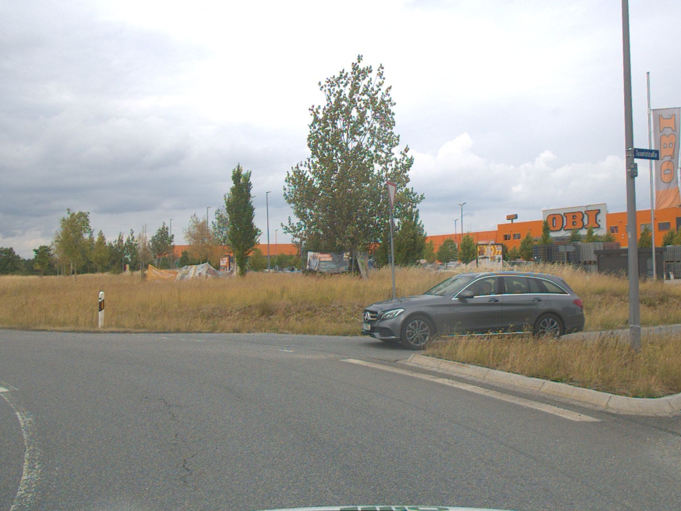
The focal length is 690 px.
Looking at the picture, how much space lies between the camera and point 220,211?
46994 mm

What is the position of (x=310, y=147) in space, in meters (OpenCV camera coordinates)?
(-1.49, -5.11, 34.21)

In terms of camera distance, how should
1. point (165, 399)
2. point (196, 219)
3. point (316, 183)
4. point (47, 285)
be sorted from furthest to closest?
1. point (196, 219)
2. point (47, 285)
3. point (316, 183)
4. point (165, 399)

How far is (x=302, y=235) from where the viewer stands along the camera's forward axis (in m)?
34.7

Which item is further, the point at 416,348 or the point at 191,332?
the point at 191,332

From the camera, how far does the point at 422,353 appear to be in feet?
36.8

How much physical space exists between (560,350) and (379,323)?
445 centimetres

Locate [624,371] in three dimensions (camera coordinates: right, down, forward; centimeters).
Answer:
(358, 139, 858)

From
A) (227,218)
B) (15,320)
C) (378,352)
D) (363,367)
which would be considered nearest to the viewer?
(363,367)

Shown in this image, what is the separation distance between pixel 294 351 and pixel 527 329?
4.16 meters

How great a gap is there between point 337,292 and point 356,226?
11.5 metres

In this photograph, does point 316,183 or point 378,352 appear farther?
point 316,183

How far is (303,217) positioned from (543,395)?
26177mm

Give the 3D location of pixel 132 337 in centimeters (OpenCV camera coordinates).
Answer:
(-480, 180, 1602)

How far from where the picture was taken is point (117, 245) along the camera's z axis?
262 ft

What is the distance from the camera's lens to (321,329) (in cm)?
1706

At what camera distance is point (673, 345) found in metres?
10.2

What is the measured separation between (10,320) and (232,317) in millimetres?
6961

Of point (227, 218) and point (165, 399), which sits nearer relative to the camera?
point (165, 399)

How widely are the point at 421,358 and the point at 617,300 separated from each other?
14.5 metres

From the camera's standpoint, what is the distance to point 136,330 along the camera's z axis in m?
17.5

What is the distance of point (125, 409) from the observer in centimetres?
750

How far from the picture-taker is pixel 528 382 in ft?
28.2
